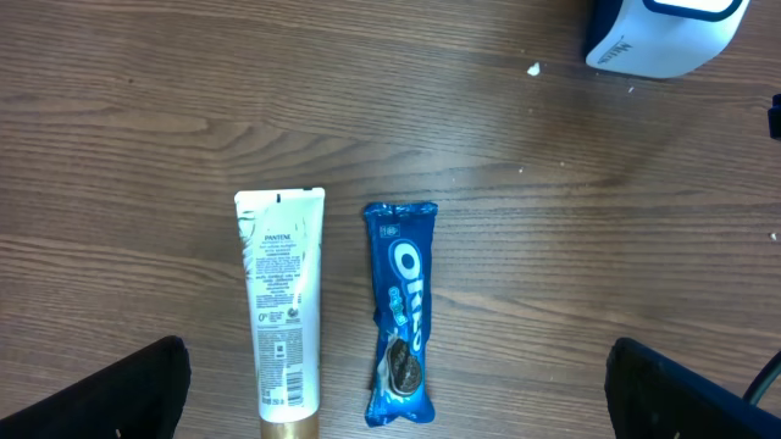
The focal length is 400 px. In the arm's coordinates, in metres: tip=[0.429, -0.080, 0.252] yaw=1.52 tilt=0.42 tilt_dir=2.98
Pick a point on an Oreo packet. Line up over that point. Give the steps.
Oreo packet: at (399, 224)
Spot straight below the gripper: (378, 252)
Error right in the picture ~ 0.017 m
Error up in the picture ~ 0.023 m
Picture right, in the arm's axes = (cos(yaw), sin(yaw)) = (cos(1.52), sin(1.52)) = (0.051, 0.999)
Picture up, in the arm's axes = (-sin(yaw), cos(yaw)) = (-0.999, 0.051)
Move = error right * picture right + error up * picture up = 0.017 * (0.051, 0.999) + 0.023 * (-0.999, 0.051) = (-0.022, 0.018) m
New position = tip + move = (0.429, -0.080) + (-0.022, 0.018) = (0.407, -0.062) m
Distance to move = sqrt((-0.022)**2 + 0.018**2) = 0.028 m
Lined up to begin with (within 0.02 m)? 0.028 >= 0.02, so no
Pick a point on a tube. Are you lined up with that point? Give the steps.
Tube: at (281, 214)
Spot straight below the gripper: (378, 252)
Error right in the picture ~ -0.083 m
Error up in the picture ~ 0.031 m
Picture right, in the arm's axes = (cos(yaw), sin(yaw)) = (cos(1.52), sin(1.52)) = (0.051, 0.999)
Picture up, in the arm's axes = (-sin(yaw), cos(yaw)) = (-0.999, 0.051)
Move = error right * picture right + error up * picture up = -0.083 * (0.051, 0.999) + 0.031 * (-0.999, 0.051) = (-0.035, -0.081) m
New position = tip + move = (0.429, -0.080) + (-0.035, -0.081) = (0.394, -0.161) m
Distance to move = sqrt((-0.035)**2 + (-0.081)**2) = 0.088 m
Lined up (within 0.02 m)? 0.088 >= 0.02, so no
